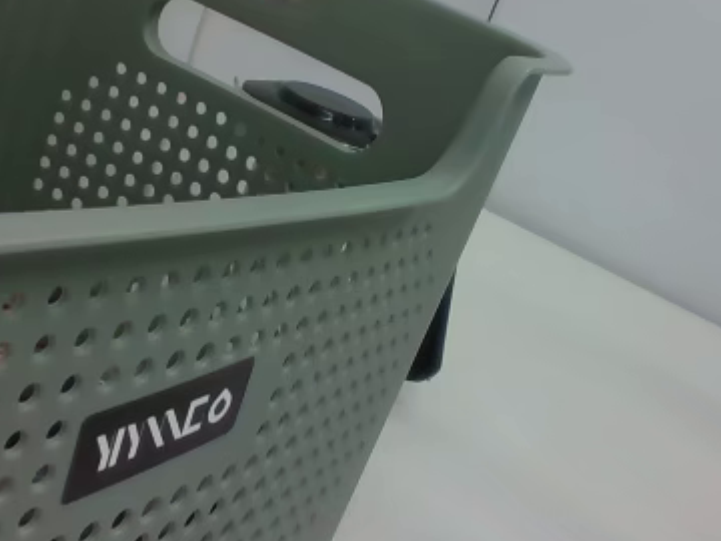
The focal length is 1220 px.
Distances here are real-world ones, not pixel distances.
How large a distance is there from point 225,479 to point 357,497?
0.180 metres

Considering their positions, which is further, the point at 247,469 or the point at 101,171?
the point at 101,171

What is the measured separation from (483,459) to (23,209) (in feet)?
0.752

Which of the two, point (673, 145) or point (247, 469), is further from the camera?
point (673, 145)

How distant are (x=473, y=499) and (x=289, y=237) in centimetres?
26.9

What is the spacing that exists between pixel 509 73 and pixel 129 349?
0.469 ft

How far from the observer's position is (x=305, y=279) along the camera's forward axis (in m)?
0.290

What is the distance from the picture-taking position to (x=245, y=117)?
0.465 meters

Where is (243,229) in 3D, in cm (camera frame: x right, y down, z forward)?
(-2.3, -0.8, 24.1)

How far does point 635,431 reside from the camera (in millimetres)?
650

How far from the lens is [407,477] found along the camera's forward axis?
1.671ft

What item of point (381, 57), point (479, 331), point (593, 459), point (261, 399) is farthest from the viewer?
point (479, 331)

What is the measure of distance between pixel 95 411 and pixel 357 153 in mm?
216

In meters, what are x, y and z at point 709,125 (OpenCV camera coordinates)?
(0.255, -0.106, 0.899)

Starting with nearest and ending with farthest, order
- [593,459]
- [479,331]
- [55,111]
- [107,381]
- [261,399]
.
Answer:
1. [107,381]
2. [261,399]
3. [55,111]
4. [593,459]
5. [479,331]

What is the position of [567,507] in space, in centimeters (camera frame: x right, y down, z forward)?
(9.0, 10.3, 53.7)

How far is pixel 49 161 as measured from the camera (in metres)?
0.501

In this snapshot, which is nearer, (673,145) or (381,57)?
(381,57)

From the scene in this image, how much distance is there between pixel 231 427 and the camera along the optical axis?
0.965 feet

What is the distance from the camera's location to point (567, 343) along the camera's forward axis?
0.744 meters

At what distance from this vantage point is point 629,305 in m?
0.877

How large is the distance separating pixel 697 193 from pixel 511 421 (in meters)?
0.379

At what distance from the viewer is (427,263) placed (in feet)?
1.180
